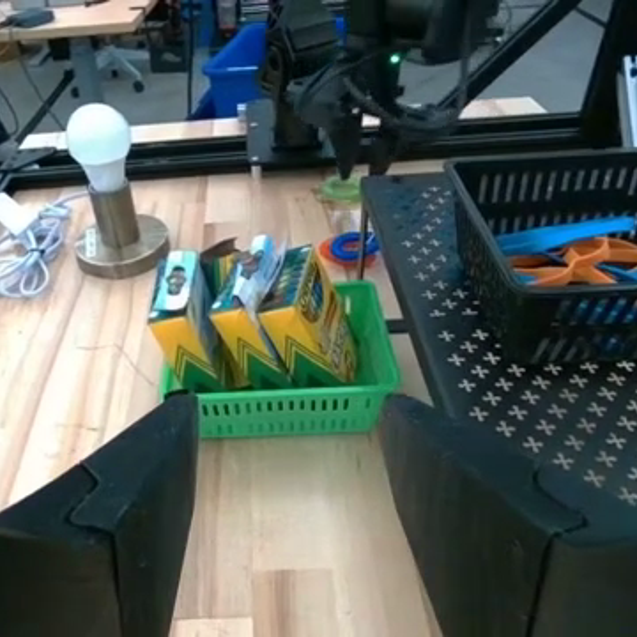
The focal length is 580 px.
* **fingertips to the black bin seen at (629,248) along approach axis (cm):** 18
* **the black bin seen at (629,248) offset left or right (cm; use signs: + is right):** +18
